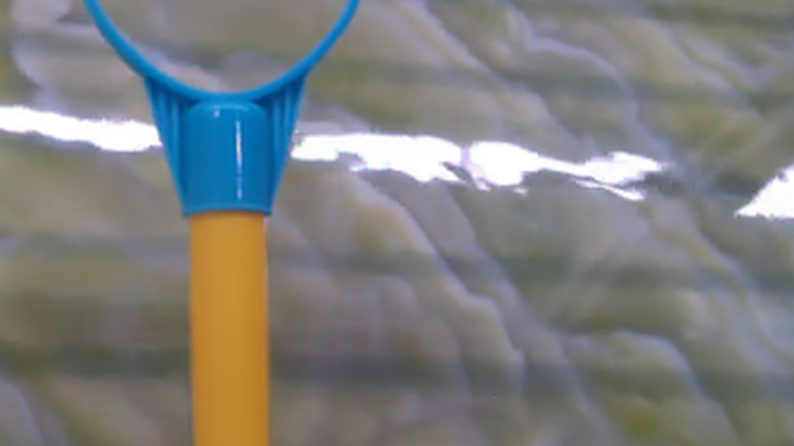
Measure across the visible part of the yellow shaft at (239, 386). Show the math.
True span ~ 1.1 cm
Edge pixels: (192, 388), (268, 386)
Span in pixels = sqrt((268 - 192)**2 + (388 - 386)**2) = 76 px
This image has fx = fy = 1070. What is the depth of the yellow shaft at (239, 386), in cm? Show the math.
Depth = focal length * true span / span in pixels = 1070 * 1.1 / 76 = 15.5 cm
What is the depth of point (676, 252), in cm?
39.2
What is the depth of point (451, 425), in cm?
34.7
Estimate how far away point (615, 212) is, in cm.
39.6
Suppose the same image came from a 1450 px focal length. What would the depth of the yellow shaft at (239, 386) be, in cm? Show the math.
Depth = focal length * true span / span in pixels = 1450 * 1.1 / 76 = 21.0 cm
